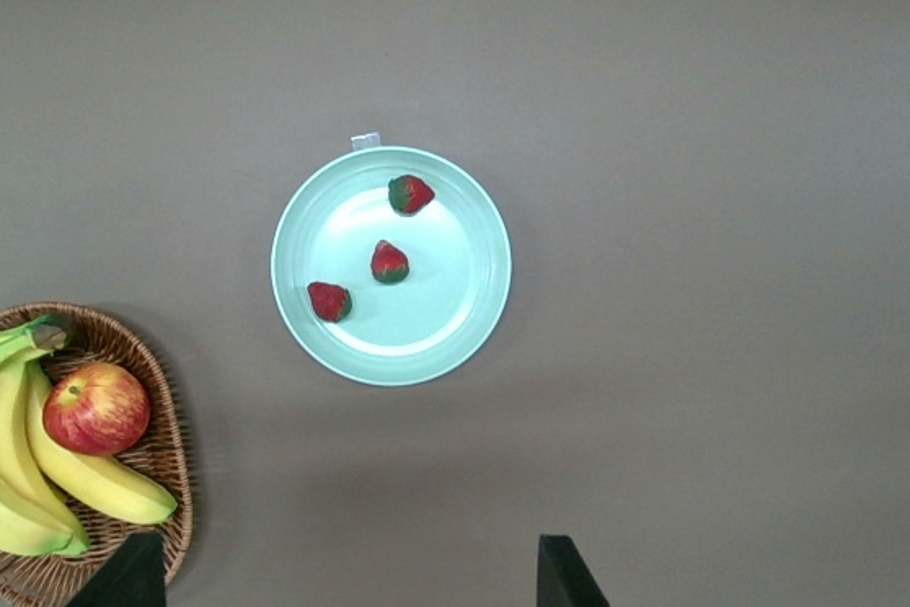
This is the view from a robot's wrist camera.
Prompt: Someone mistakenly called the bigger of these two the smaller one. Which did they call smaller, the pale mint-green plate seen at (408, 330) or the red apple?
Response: the pale mint-green plate

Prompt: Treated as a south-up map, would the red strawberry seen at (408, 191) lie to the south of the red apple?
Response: yes

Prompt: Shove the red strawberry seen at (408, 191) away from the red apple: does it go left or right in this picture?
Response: right

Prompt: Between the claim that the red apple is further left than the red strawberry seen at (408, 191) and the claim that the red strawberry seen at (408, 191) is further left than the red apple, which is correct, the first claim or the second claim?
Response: the first claim

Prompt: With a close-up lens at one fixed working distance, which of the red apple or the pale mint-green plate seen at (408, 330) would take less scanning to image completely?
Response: the red apple

